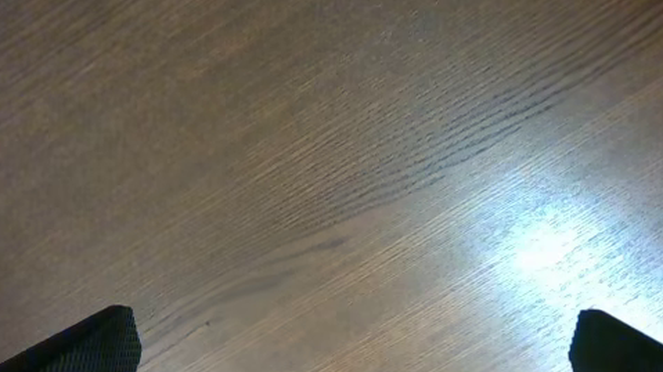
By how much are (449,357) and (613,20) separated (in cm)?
25.4

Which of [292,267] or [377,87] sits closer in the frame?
[377,87]

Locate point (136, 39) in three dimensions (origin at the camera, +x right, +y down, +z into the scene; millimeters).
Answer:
(-107, -81, 249)

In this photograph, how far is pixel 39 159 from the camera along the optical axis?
0.265 m

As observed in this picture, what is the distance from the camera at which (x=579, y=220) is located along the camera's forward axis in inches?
11.94

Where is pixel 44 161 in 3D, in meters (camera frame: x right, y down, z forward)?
(-0.165, -0.015, 0.266)

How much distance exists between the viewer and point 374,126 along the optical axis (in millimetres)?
273

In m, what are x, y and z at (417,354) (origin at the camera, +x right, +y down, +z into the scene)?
(0.062, 0.122, 0.326)

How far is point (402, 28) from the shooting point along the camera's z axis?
257 millimetres

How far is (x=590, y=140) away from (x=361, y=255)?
0.555 ft

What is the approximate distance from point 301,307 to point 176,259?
0.284 ft

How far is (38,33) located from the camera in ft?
0.804

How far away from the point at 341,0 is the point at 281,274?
0.570 ft

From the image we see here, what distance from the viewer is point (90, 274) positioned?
0.288 m

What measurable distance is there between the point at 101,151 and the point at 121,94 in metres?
0.036

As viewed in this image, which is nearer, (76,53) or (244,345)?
(76,53)

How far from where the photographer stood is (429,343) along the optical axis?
324 mm

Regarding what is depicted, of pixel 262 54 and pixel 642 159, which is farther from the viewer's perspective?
pixel 642 159

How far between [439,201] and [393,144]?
0.163 feet

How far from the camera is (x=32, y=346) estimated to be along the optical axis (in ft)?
0.984

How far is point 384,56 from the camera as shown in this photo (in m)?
0.261
